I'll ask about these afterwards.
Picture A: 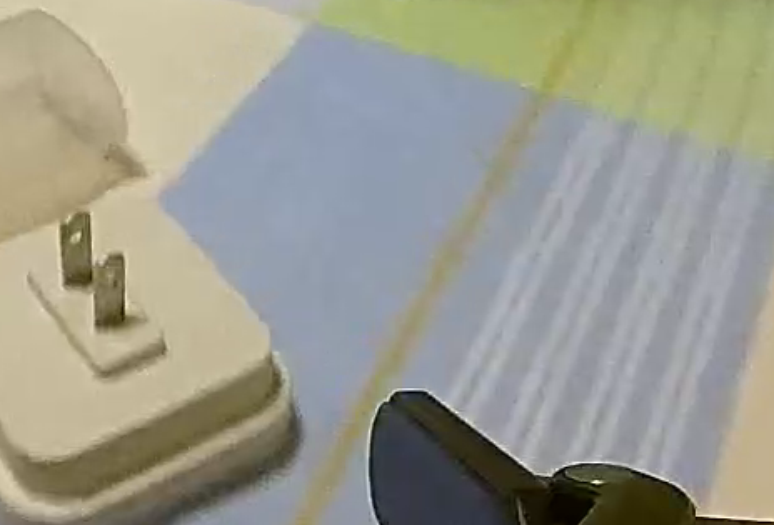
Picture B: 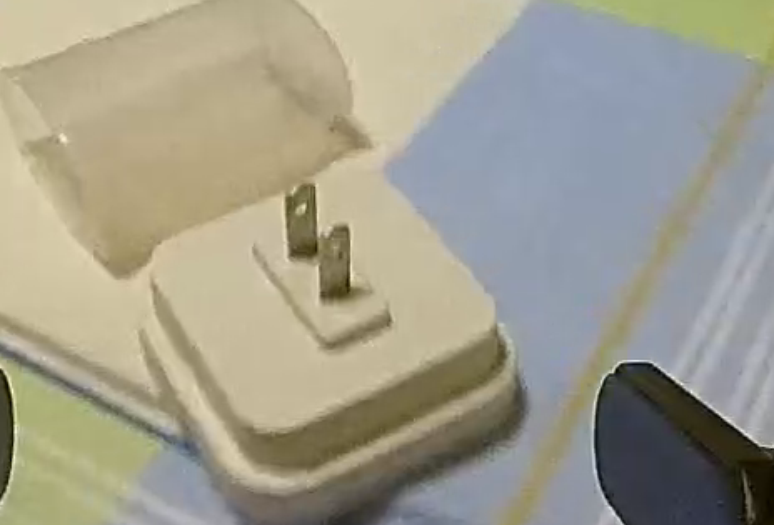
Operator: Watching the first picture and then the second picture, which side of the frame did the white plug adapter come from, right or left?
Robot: left
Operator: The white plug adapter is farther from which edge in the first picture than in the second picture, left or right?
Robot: right
